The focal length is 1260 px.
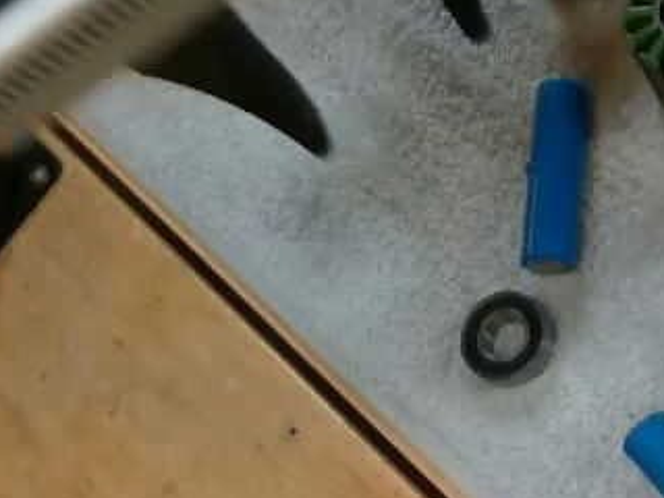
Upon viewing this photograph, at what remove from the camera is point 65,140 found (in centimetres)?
55.8

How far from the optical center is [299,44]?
0.509 m

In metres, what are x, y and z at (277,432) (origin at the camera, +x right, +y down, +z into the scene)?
(-0.020, 0.066, 0.454)

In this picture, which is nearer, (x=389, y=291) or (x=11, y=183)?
(x=389, y=291)

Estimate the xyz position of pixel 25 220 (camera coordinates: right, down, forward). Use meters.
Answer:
(-0.129, -0.011, 0.554)

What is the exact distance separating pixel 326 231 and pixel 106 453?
12.1cm

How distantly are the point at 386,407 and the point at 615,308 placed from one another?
0.087 metres

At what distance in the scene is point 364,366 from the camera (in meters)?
0.445

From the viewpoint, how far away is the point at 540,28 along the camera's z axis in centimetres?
45.4

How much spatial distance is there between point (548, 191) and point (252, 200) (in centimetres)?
13.1

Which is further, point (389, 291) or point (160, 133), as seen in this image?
point (160, 133)

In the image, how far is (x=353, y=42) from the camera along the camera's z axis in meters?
0.496

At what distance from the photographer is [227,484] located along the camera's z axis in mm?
457

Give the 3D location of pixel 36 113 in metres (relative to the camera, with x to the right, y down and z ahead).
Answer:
(-0.055, -0.025, 0.248)

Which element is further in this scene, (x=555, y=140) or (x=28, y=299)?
(x=28, y=299)

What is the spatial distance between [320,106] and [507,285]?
0.114m

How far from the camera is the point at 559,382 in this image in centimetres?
40.5

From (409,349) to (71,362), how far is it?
15.3 cm

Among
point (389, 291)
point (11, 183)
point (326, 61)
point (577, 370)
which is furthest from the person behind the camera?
point (11, 183)

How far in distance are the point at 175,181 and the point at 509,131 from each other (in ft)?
0.476

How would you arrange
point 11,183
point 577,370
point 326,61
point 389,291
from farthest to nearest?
point 11,183 → point 326,61 → point 389,291 → point 577,370

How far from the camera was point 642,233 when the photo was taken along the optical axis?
1.339 feet

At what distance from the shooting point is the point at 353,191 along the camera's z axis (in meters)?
0.472
